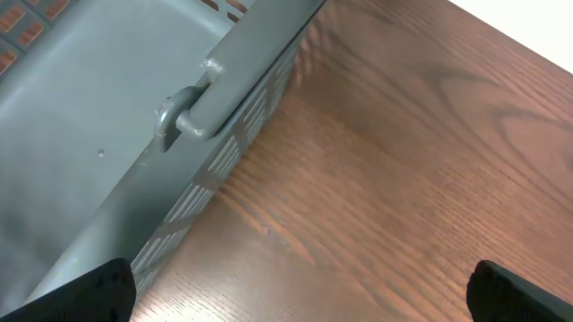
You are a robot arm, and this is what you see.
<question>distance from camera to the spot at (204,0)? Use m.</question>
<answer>0.389 m</answer>
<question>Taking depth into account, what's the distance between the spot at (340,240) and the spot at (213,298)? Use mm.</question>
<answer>140 mm</answer>
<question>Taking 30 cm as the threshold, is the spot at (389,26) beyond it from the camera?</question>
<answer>Yes</answer>
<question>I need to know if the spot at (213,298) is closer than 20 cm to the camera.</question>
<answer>No</answer>
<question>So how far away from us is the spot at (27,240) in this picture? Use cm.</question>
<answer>35.1 cm</answer>
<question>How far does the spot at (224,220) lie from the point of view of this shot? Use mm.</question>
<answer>367 mm</answer>
